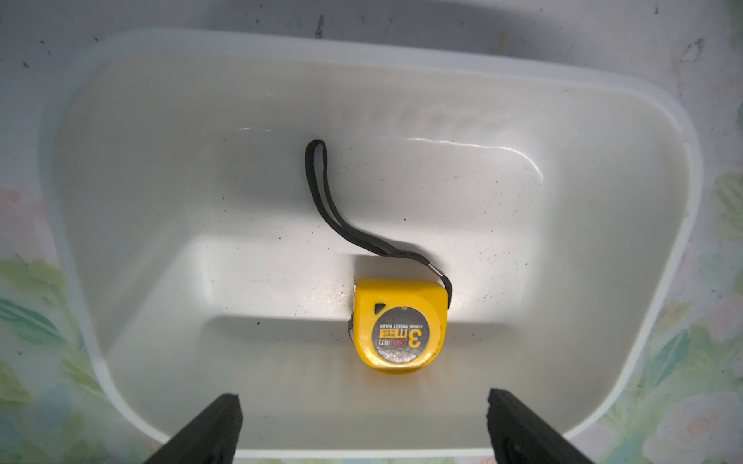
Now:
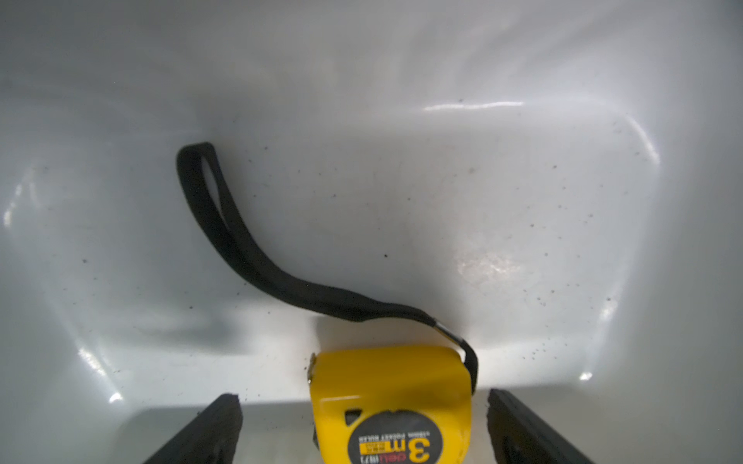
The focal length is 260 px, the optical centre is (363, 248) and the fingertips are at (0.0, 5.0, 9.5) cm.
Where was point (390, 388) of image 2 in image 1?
[403, 293]
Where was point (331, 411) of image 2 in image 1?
[366, 302]
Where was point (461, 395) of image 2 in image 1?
[443, 305]
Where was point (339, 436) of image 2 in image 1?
[369, 321]
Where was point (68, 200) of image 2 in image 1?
[228, 160]
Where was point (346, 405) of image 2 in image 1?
[376, 299]
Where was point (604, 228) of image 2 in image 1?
[522, 220]
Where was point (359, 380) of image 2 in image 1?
[384, 287]
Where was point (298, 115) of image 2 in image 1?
[371, 133]
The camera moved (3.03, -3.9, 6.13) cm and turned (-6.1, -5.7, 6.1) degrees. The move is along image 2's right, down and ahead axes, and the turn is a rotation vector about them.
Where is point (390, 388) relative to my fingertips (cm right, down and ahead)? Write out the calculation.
Same point in image 1: (403, 293)
Lens distortion: small
With the camera's turn undone = (403, 293) rotated by (6.1, 5.7, -6.1) degrees = (432, 260)
Shift in y = 260 − 388 = -128 px
Pixels from centre = 260 − 248 = 12 px
Depth = (focal length × move down − pixels from centre × move ahead) / shift = (260 × (-3.9) − 12 × 6.13) / (-128) = (-1014 − 73.56) / (-128) = -1087.56 / (-128) = 8.5 cm
Right of the camera ≈ 0.9 cm
Down from the camera ≈ 4.3 cm
From the fingertips = (right, down, depth) − fingertips = (0.9, 4.3, 8.5) − (0.0, 5.0, 9.5) = (0.9, -0.7, -1.0) cm
Between the fingers? maybe
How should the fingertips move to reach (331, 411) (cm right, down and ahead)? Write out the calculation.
Same point in image 1: (366, 302)
Lens distortion: small
With the camera's turn undone = (366, 302) rotated by (6.1, 5.7, -6.1) degrees = (396, 272)
Shift in y = 272 − 411 = -139 px
Pixels from centre = 272 − 248 = 24 px
Depth = (focal length × move down − pixels from centre × move ahead) / shift = (260 × (-3.9) − 24 × 6.13) / (-139) = (-1014 − 147.12) / (-139) = -1161.12 / (-139) = 8.4 cm
Right of the camera ≈ -1.0 cm
Down from the camera ≈ 4.9 cm
From the fingertips = (right, down, depth) − fingertips = (-1.0, 4.9, 8.4) − (0.0, 5.0, 9.5) = (-1.0, -0.1, -1.1) cm
Between the fingers? yes
